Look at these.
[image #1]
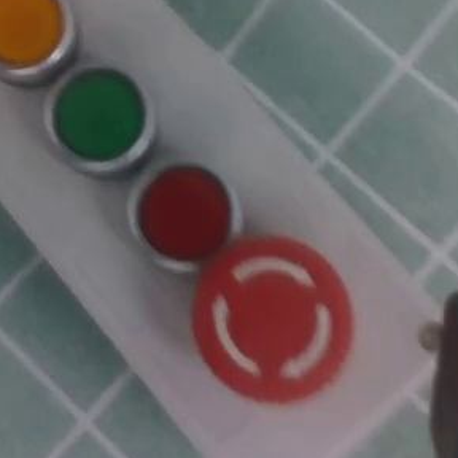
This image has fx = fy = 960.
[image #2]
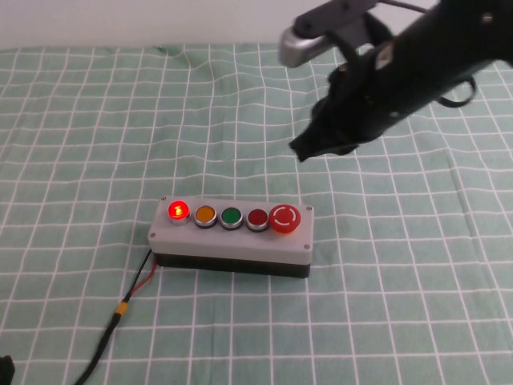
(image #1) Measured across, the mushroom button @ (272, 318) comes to 3.9cm.
